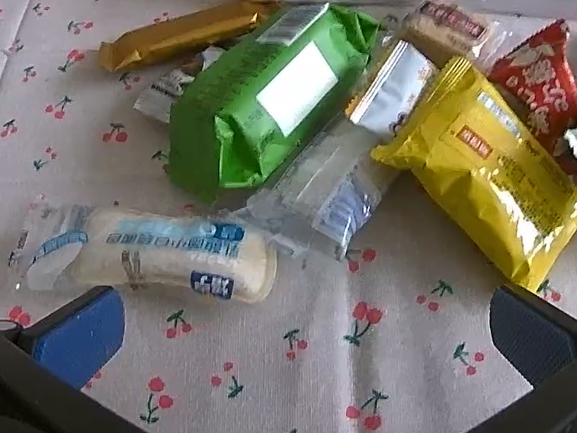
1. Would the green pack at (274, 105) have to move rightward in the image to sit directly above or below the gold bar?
no
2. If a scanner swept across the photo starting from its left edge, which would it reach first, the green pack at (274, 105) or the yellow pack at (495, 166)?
the green pack
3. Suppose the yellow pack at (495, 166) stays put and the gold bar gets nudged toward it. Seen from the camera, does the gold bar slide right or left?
right
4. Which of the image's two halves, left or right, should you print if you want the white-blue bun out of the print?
right
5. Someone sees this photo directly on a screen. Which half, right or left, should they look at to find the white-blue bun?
left
